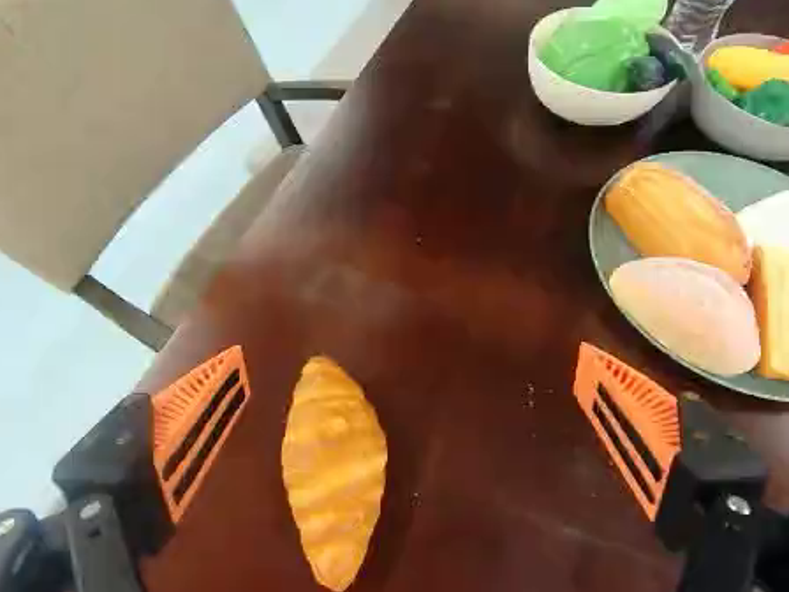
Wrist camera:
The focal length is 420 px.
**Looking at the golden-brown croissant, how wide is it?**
Maybe 0.066 m.

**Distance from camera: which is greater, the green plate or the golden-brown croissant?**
The green plate, it's more distant.

